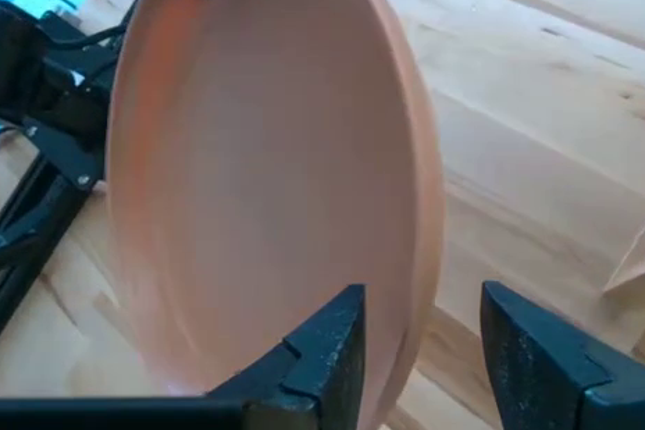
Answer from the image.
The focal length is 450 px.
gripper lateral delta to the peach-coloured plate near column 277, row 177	4.6 centimetres to the left
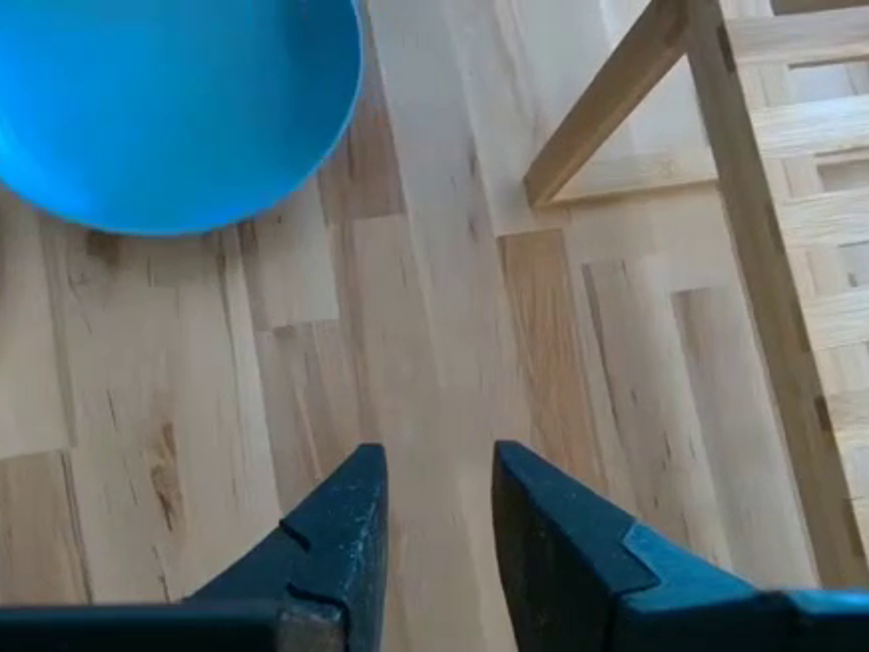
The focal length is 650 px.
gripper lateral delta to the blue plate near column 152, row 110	12.6 centimetres to the left
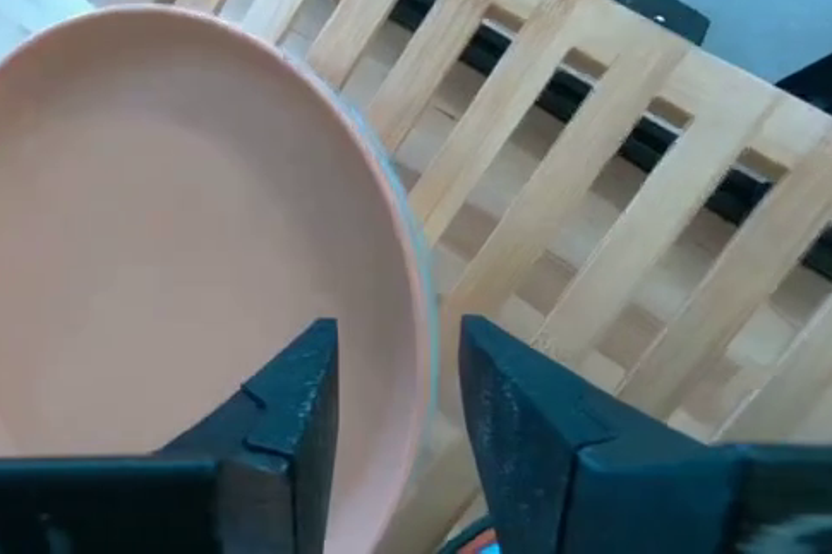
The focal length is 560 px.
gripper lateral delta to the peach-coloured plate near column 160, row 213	7.2 centimetres to the left
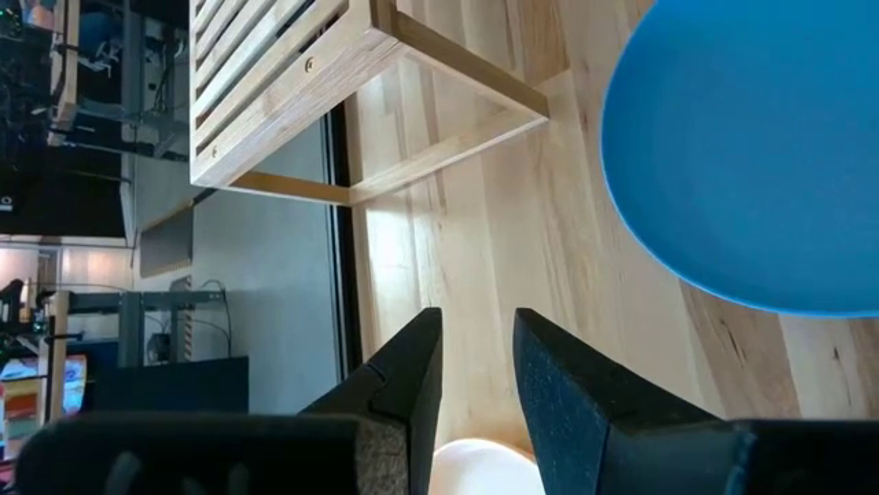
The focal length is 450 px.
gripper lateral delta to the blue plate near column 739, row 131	15.3 centimetres to the right
